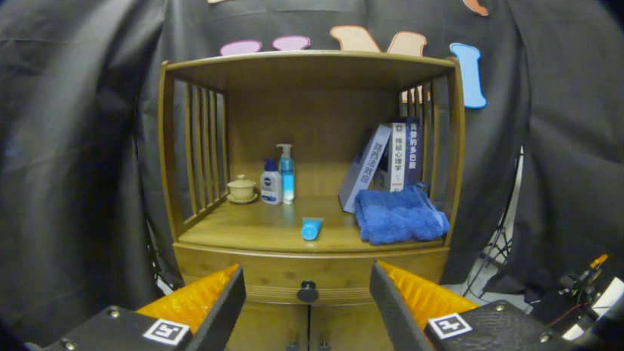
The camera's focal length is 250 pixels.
Given the white-and-blue bottle located at (271, 183) and the dark round knob located at (308, 290), the farther one from the lens is the white-and-blue bottle.
Between the small blue tube located at (311, 228) and the saucer located at (243, 200), the lens is nearest to the small blue tube.
Judging by eye, the folded blue towel located at (399, 214) is 43.5 centimetres from the camera.
The distance from the camera to the surface at (321, 271) is 41.5 centimetres.
From the folded blue towel located at (399, 214) to the countertop located at (249, 229) it is 30.6 centimetres.
The countertop located at (249, 229) is at a depth of 50.4 centimetres.
